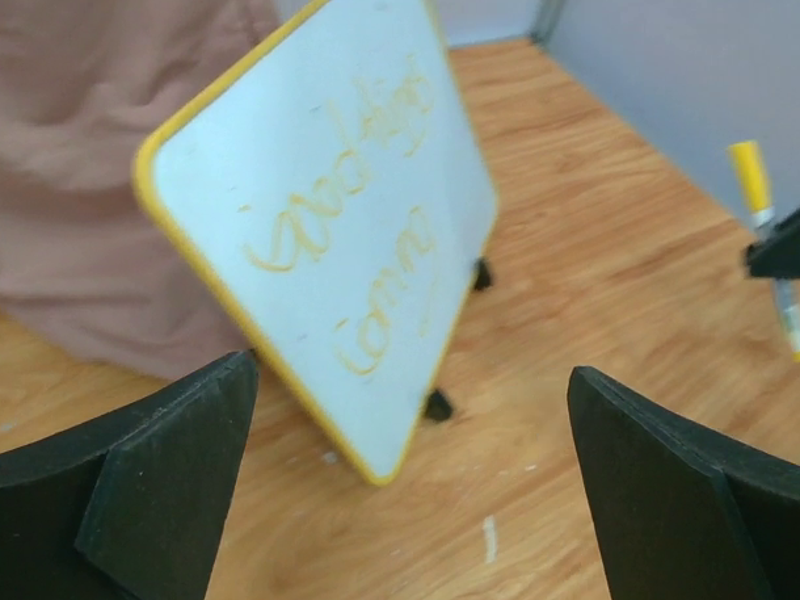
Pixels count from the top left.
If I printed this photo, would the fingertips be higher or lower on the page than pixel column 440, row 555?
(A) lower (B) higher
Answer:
(B)
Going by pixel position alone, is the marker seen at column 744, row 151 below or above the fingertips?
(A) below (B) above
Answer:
(B)
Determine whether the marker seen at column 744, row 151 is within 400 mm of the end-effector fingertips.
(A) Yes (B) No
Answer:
(A)
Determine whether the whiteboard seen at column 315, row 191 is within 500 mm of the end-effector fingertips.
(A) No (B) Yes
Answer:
(B)
